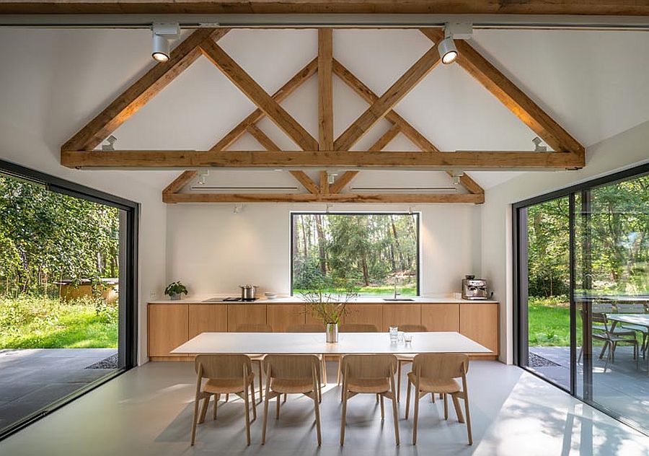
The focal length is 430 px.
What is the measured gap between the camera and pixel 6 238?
12.9ft

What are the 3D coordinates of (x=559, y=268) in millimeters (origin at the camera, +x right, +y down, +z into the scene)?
(2828, 491, 5234)

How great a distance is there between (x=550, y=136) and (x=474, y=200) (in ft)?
8.02

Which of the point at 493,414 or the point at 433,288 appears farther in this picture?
the point at 433,288

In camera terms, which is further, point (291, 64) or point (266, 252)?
point (266, 252)

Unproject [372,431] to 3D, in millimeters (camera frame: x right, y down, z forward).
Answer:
(420, 1779, 3807)

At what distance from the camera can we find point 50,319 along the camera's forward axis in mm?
4555

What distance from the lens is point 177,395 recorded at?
483cm

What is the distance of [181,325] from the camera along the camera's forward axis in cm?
643

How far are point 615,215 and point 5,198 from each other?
5.67 meters

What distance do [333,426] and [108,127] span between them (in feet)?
12.0

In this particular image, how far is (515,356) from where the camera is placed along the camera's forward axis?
623 centimetres

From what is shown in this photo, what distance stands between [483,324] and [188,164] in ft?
15.6

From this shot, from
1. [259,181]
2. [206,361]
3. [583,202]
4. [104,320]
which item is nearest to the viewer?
[206,361]

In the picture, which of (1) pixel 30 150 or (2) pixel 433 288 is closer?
(1) pixel 30 150

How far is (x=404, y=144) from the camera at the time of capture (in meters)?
6.88

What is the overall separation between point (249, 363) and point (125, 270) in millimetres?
3126

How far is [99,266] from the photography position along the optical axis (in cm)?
548

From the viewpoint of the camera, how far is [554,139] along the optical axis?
4516 millimetres

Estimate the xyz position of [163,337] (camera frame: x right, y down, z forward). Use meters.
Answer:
(-2.38, 1.61, 6.42)

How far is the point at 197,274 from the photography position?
7.17 meters

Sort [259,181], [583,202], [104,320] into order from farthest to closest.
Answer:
[259,181] > [104,320] > [583,202]

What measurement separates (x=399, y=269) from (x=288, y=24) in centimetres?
562
